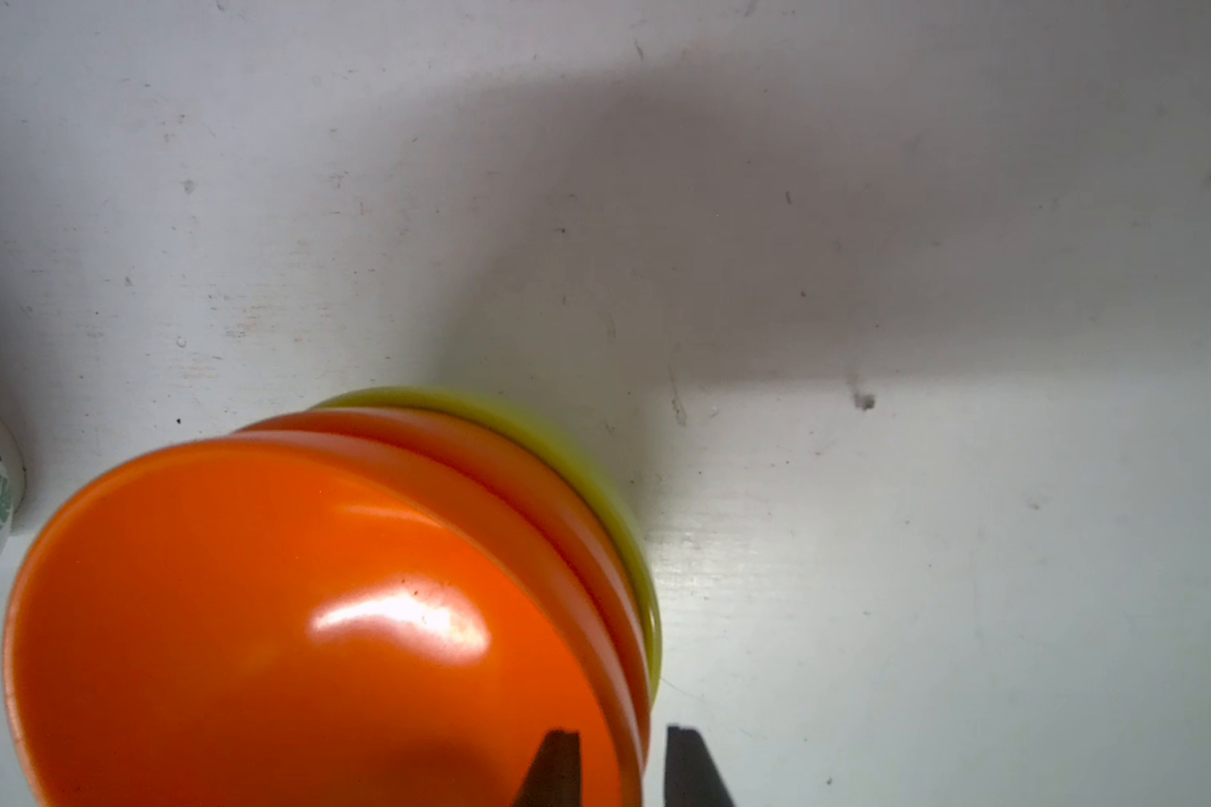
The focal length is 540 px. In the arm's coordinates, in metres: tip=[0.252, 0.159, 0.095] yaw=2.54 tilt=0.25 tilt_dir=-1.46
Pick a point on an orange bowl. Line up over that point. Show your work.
Orange bowl: at (311, 668)
Going straight down, the gripper lands at: (626, 726)
Gap right in the image ≈ -0.082 m
Gap up in the image ≈ -0.010 m, ignoring height (the point only appears above the landing spot because of the viewpoint)
Image right, in the arm's axes = (cos(yaw), sin(yaw)) = (cos(2.54), sin(2.54)) = (-0.824, 0.566)
Image up, in the arm's axes = (-sin(yaw), cos(yaw)) = (-0.566, -0.824)
Move = gap right · image right + gap up · image up = -0.082 · (-0.824, 0.566) + (-0.010) · (-0.566, -0.824) = (0.073, -0.038) m
Goal = tip + move = (0.252, 0.159) + (0.073, -0.038) = (0.325, 0.121) m
Distance to move = √(0.073² + (-0.038)²) = 0.082 m
Lined up already (within 0.02 m)? 0.082 ≥ 0.02, so no
